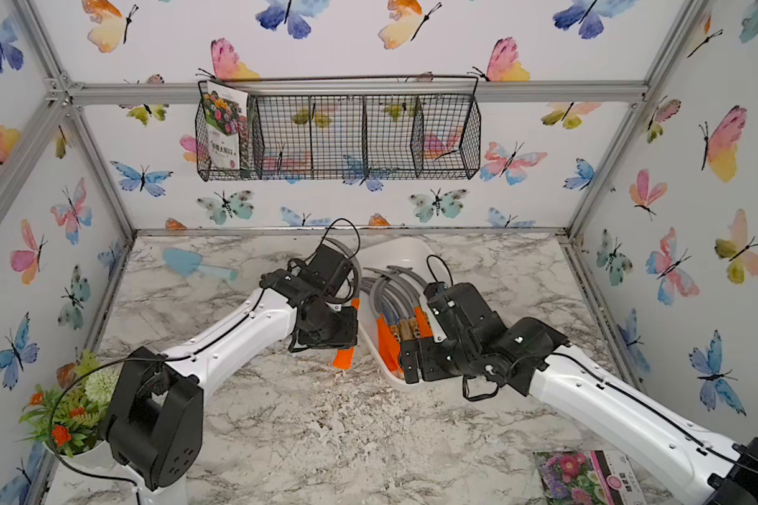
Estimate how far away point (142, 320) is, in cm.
106.4
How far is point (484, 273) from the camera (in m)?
1.151
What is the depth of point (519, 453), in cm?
87.1
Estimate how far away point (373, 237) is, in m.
1.233
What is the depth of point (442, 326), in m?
0.630
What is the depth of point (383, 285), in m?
1.116
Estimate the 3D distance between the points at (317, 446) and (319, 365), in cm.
16.9
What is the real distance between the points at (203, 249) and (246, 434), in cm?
51.0
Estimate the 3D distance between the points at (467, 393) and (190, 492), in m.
0.517
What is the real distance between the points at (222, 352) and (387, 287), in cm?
64.6
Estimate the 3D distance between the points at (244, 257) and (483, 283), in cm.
59.1
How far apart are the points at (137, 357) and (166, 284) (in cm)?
66.8
